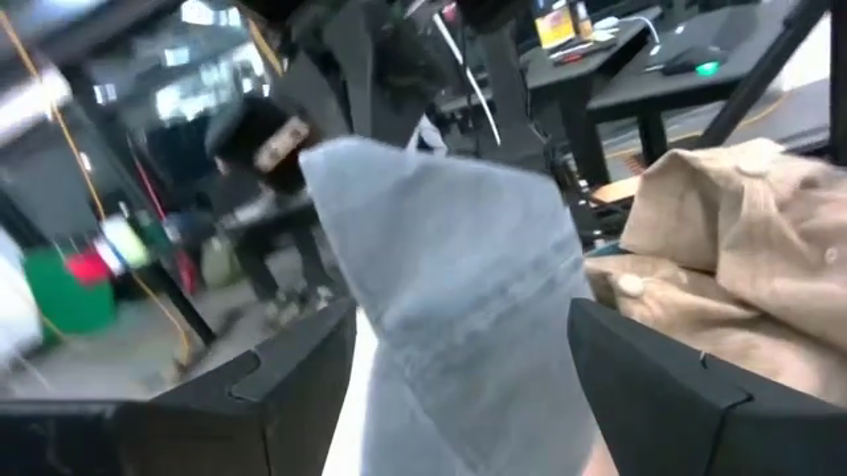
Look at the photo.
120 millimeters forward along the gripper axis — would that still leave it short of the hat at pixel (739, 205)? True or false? True
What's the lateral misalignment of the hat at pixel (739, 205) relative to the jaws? About 7.7 inches right.
